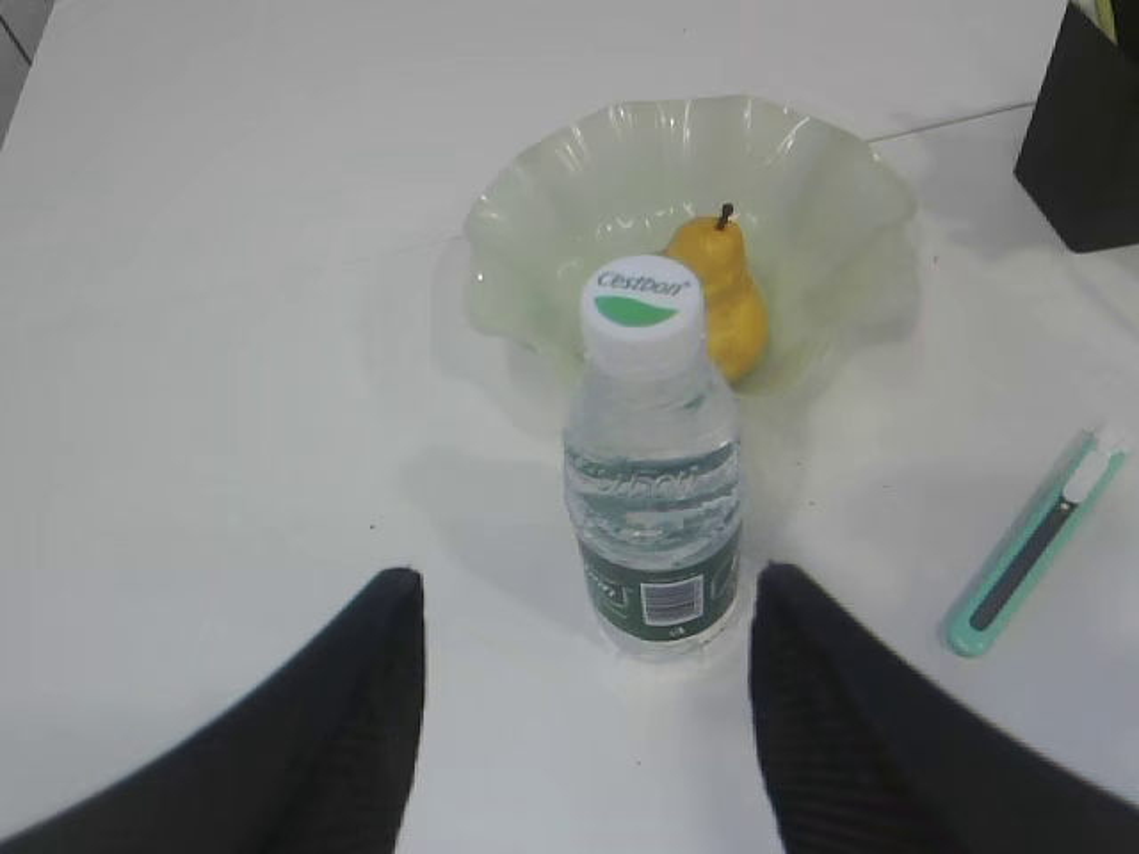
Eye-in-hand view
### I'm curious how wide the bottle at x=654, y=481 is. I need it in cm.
5.3

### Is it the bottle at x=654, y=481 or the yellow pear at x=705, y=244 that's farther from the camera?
yellow pear

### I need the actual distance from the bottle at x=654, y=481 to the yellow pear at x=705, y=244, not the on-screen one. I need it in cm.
15.1

